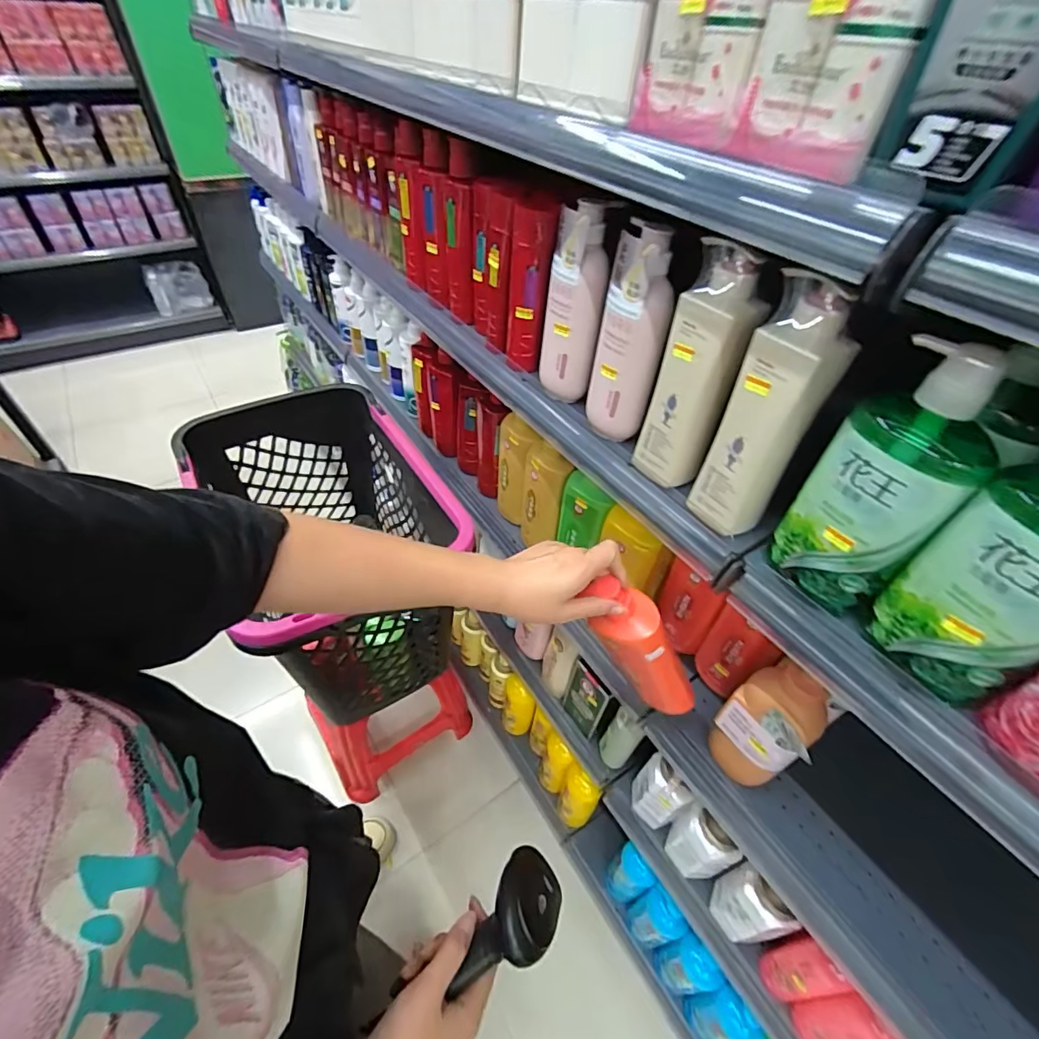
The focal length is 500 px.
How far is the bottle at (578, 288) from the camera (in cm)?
57.5
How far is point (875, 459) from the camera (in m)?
0.349
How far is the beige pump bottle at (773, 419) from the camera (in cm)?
43.2
